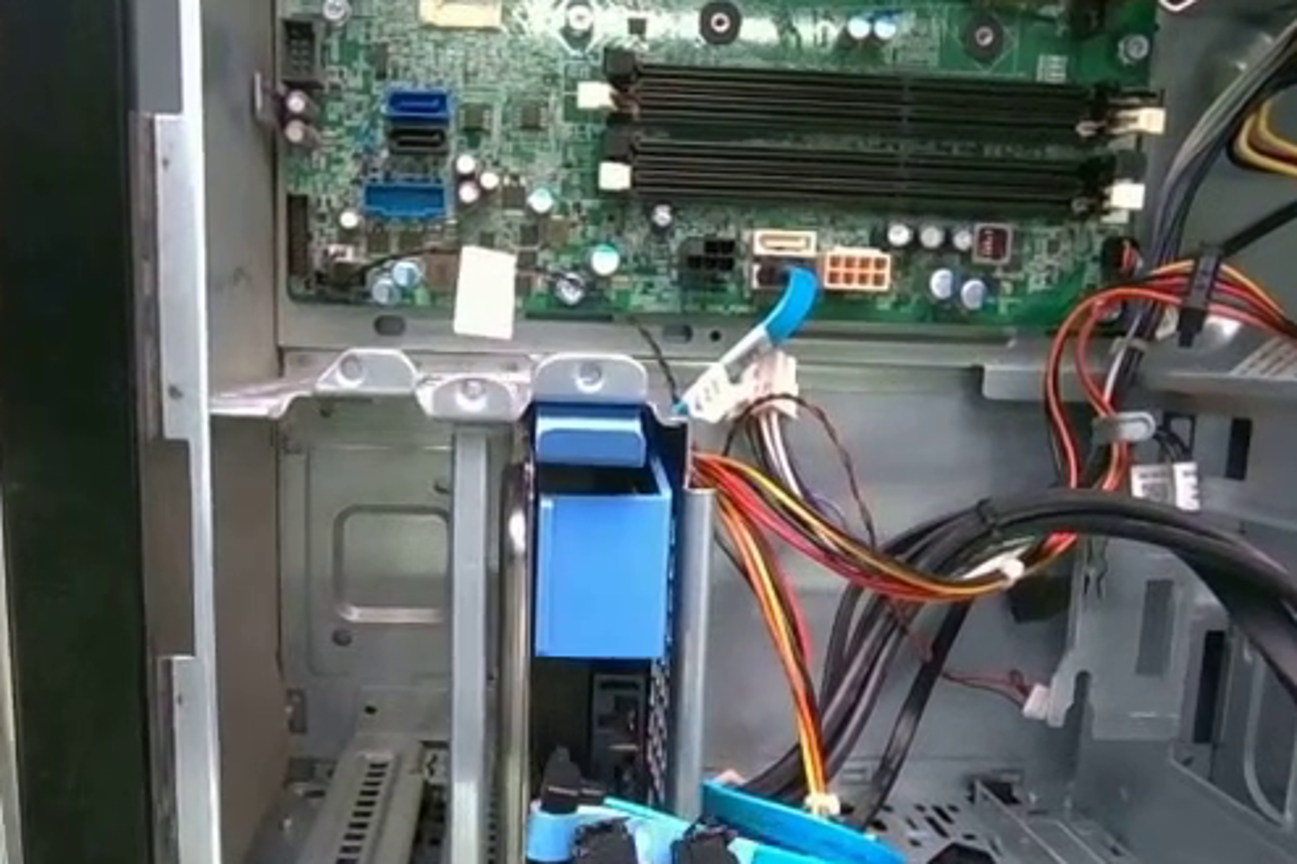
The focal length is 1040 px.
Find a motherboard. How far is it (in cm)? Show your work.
Pixel: (589, 87)
Opposite edges: (279, 89), (1146, 94)
Apparent size = √((1146 - 279)² + (94 - 89)²) = 867 px
Actual size ≈ 24.5 cm
Depth = focal length · actual size / apparent size = 1040 · 24.5 / 867 = 29.4 cm
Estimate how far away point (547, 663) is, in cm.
17.3
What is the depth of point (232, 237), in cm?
25.2
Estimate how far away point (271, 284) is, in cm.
29.5
